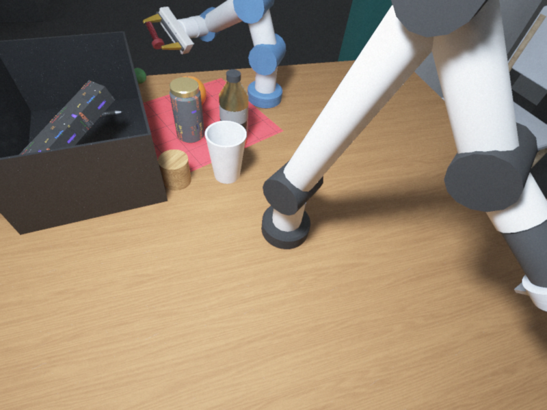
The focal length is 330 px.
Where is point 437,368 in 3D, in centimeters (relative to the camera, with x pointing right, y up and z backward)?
(25.2, -25.2, -50.8)

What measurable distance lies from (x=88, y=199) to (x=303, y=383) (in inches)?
18.67

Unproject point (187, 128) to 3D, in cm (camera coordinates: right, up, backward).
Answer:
(-19.3, 17.3, -74.3)

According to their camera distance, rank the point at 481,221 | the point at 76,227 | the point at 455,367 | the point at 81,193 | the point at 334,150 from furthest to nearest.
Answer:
the point at 481,221 > the point at 76,227 > the point at 81,193 > the point at 455,367 > the point at 334,150

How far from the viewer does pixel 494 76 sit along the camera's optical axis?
0.281m

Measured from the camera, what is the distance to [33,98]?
781mm

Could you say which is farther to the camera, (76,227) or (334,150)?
(76,227)

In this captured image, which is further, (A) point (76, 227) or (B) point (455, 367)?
(A) point (76, 227)

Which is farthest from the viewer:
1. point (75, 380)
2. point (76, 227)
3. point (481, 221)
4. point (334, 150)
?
point (481, 221)

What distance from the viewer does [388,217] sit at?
0.691 m

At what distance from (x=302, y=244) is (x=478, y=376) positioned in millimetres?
342

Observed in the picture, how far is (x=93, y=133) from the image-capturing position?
77.2 centimetres

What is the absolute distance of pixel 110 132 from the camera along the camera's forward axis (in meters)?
0.780

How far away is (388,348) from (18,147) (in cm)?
79.5

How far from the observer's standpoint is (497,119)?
11.84 inches

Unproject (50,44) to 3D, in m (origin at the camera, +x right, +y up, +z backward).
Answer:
(-0.482, 0.348, -0.713)

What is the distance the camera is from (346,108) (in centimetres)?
36.4

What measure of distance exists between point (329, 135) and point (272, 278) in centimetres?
28.7

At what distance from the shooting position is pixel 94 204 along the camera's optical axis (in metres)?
0.603

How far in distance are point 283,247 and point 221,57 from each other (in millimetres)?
2376

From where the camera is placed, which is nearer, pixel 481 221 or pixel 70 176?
pixel 70 176

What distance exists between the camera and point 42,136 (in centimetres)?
59.6

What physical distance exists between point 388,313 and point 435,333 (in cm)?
7.9
